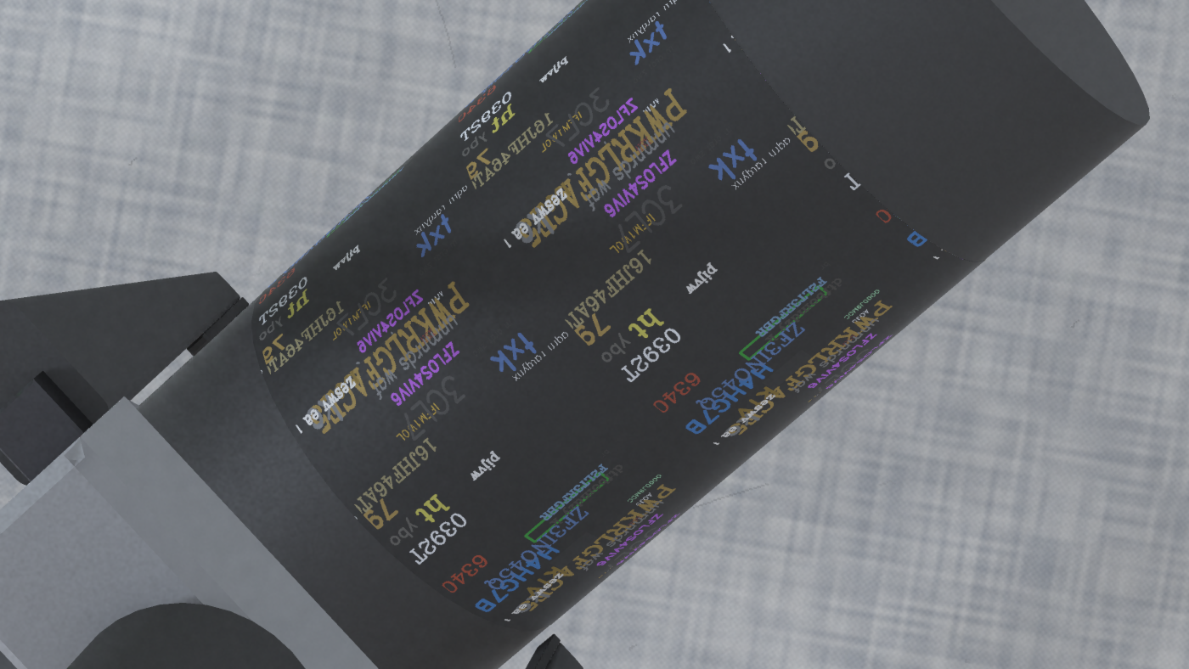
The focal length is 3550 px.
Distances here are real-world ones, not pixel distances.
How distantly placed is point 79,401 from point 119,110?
0.296m

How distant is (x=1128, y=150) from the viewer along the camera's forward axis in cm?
88.4

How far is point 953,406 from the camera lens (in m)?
0.885

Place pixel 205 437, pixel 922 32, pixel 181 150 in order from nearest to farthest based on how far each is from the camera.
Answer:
pixel 922 32 → pixel 205 437 → pixel 181 150

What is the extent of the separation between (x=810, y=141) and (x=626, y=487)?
80 mm

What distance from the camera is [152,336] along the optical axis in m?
0.636

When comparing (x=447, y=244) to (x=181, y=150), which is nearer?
(x=447, y=244)

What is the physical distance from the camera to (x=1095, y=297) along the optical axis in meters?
0.885

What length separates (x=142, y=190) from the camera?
34.78 inches

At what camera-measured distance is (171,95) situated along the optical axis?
0.883 metres

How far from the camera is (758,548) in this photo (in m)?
0.886

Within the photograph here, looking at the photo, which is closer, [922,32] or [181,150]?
[922,32]

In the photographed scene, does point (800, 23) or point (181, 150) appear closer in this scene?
point (800, 23)

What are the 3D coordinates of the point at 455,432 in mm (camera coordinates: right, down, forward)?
(-26, 18, 661)

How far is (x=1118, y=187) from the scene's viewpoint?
0.884 metres

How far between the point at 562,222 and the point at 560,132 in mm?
17

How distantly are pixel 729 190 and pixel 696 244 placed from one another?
0.47 inches

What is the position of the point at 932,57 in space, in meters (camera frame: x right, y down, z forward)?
(0.060, -0.049, 0.626)

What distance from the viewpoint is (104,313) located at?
625 mm

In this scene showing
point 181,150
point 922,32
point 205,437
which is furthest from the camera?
point 181,150

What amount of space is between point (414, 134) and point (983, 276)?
0.146 meters

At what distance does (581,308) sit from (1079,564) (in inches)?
10.78

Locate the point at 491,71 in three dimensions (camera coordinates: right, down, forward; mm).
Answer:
(-26, -65, 883)
